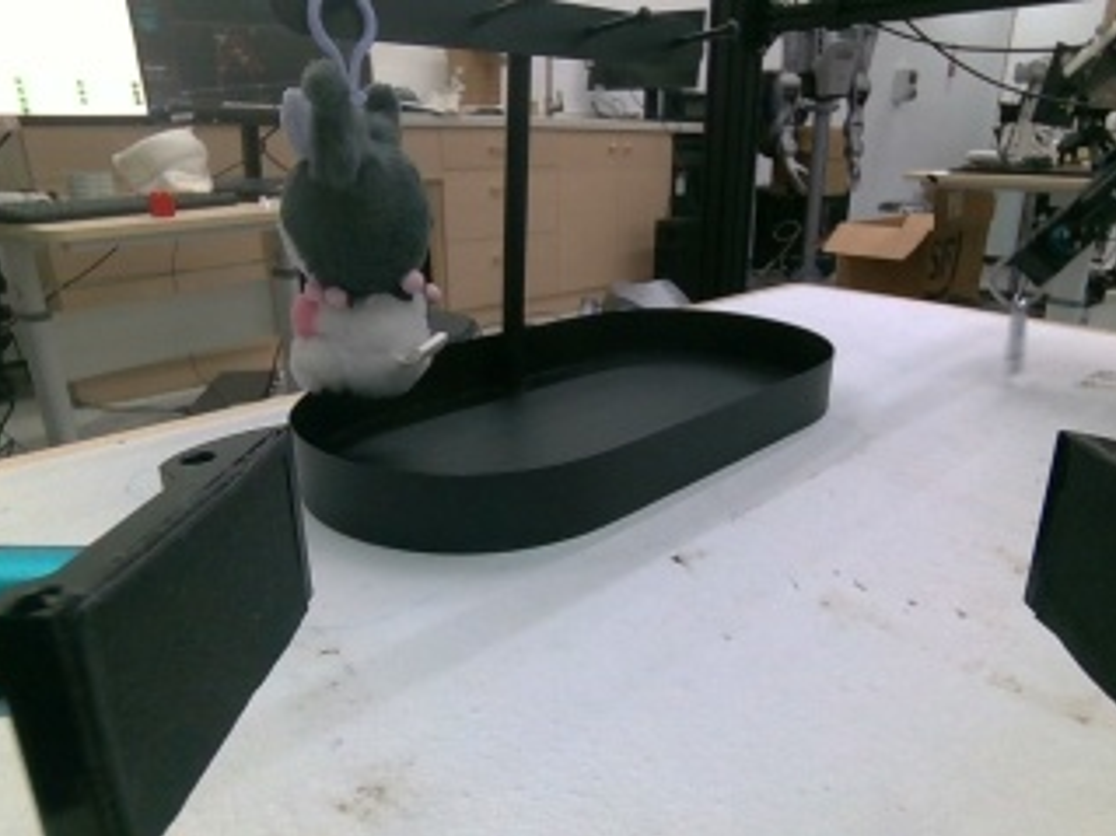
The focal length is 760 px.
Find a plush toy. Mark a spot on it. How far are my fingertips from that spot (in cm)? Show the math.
Where the fingertips would meet: pixel (656, 469), depth ≈ 11.4 cm
Plush toy: pixel (358, 215), depth ≈ 28.8 cm
Forward = object depth − fingertip depth = 28.8 − 11.4 = 17.4 cm
Right of the fingertips ≈ -9.8 cm
Down from the fingertips ≈ -8.5 cm
Straight-line distance = √(forward² + right² + down²) = √(17.4² + (-9.8)² + (-8.5)²) = 21.7 cm
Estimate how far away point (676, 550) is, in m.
0.26
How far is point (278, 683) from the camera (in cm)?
19.7
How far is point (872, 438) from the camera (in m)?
0.37
